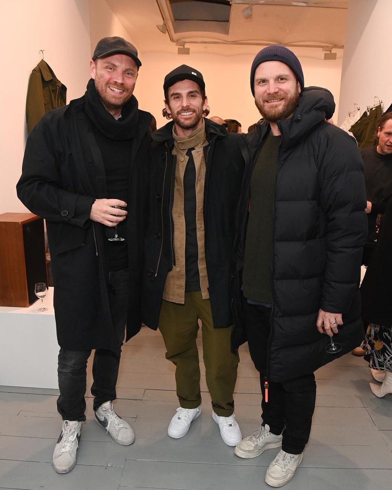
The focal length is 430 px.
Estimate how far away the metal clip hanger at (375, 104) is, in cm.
424.2
